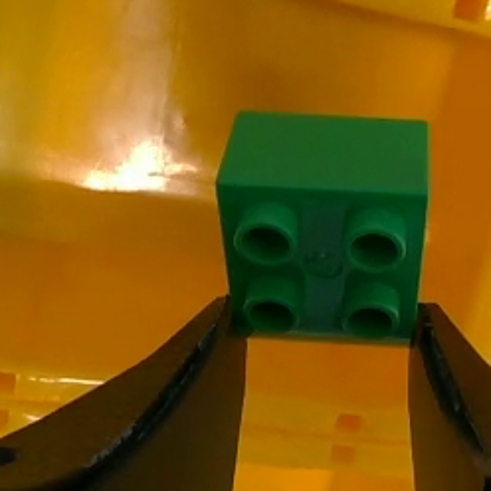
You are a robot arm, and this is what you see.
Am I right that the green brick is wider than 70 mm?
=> Nope.
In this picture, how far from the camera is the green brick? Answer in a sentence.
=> It's roughly 115 mm from the lens.
